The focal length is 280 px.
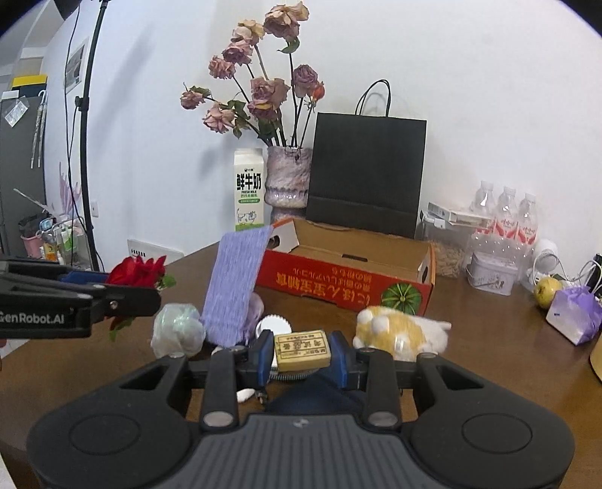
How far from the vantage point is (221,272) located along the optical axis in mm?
337

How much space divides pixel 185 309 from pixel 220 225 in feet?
2.18

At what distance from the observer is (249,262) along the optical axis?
30.0 centimetres

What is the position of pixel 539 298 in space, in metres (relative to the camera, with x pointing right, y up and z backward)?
(0.491, -0.057, -0.422)

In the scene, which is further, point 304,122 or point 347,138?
point 304,122

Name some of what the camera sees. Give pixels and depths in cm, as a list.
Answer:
- small tan soap bar (302, 350): 14.0 cm
- box (339, 278): 40.2 cm
- dark blue case (312, 395): 22.9 cm
- yellow plush toy (399, 331): 23.8 cm
- crumpled plastic bag (177, 335): 26.7 cm
- brown table (489, 339): 34.8 cm

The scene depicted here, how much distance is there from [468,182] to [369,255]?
31.0 centimetres

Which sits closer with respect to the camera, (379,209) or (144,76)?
(379,209)

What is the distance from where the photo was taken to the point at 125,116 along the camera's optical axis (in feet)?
3.03

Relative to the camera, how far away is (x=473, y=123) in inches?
19.72

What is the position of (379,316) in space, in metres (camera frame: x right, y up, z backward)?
(0.073, -0.043, -0.257)

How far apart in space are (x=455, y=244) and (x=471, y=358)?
0.972 feet

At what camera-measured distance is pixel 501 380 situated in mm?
265

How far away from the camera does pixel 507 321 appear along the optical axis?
39.1 centimetres

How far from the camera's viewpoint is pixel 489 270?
1.594ft

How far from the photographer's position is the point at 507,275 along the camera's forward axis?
474 mm

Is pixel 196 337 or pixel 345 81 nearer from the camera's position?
pixel 196 337

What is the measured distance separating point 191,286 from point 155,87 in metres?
0.92
